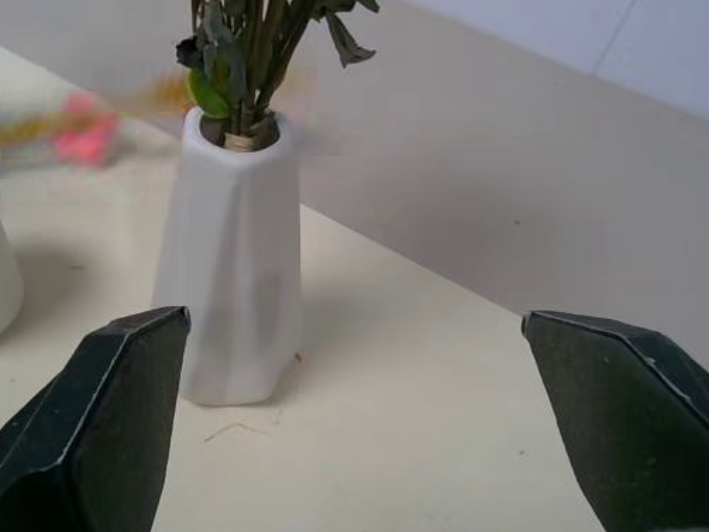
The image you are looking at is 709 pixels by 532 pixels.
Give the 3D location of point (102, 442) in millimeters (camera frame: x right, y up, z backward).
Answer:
(-29, -20, -62)

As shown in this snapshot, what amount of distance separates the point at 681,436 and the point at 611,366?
0.045 feet

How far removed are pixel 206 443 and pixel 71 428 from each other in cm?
22.0

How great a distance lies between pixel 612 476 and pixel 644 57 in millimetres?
636

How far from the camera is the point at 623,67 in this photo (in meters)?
0.62

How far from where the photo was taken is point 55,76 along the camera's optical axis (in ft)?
1.43

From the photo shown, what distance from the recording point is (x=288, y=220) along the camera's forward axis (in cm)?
21.6

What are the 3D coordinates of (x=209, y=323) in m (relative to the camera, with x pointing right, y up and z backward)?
(-0.061, -0.024, -0.232)

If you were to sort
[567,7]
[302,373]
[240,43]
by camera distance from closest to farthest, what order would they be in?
[240,43] → [302,373] → [567,7]

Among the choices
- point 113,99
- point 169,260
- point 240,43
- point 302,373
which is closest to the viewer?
point 240,43

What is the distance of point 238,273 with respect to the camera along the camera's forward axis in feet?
0.71

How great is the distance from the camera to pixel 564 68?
2.120 ft

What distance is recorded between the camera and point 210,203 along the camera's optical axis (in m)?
0.20

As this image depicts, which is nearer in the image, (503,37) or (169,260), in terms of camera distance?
(169,260)

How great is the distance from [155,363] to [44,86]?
43.6cm

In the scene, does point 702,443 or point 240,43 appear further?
point 240,43

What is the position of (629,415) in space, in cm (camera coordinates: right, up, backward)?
(3.6, -2.0, -7.6)

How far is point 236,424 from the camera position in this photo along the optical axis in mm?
274

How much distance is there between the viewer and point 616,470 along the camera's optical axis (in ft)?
0.26

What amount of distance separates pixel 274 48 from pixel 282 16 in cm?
1.1

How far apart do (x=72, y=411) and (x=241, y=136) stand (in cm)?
14.9

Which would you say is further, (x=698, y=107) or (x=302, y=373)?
(x=698, y=107)

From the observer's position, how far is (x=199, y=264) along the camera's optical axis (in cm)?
21.6
